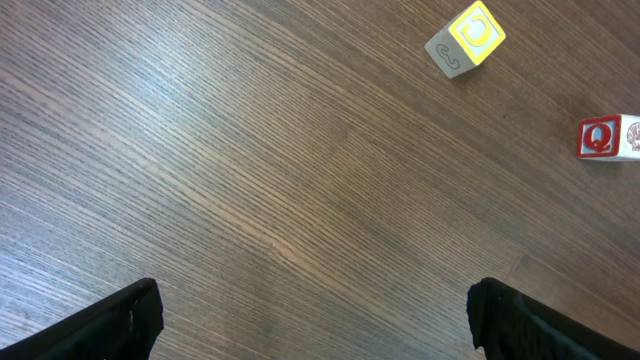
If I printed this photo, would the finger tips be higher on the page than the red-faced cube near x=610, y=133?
No.
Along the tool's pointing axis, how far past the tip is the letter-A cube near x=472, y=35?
14.7 centimetres.
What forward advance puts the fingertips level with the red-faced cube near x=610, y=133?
14.9 centimetres.
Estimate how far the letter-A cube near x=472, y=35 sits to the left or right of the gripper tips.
9.3 centimetres to the right.
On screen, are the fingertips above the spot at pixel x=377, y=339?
Yes.
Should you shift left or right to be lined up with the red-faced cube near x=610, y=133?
Right.
